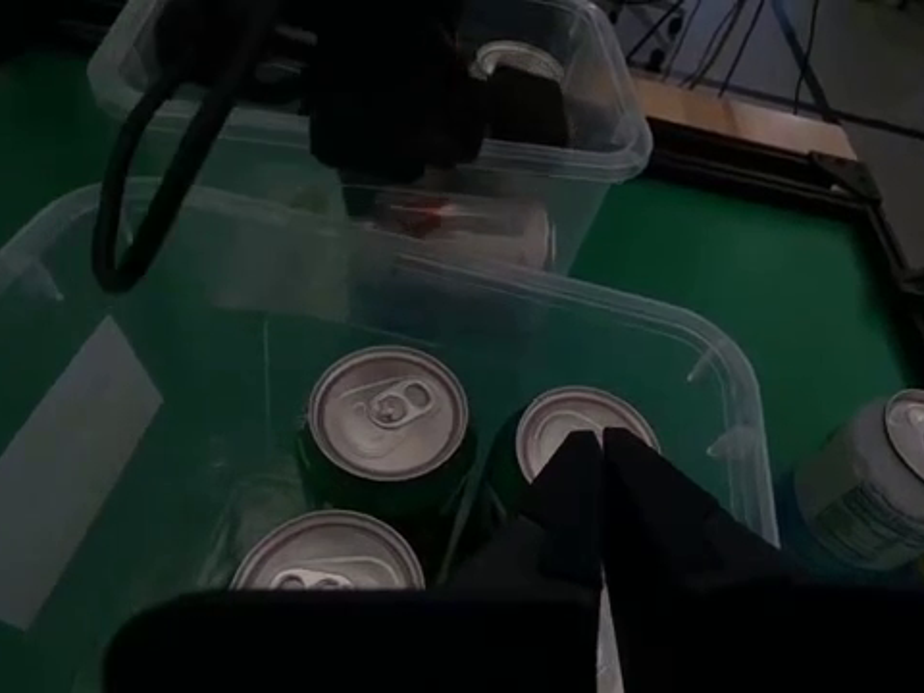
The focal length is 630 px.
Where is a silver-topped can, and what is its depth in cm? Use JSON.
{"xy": [332, 549], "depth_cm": 18.6}
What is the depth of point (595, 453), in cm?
9.4
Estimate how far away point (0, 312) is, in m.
0.188
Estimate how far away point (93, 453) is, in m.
0.242
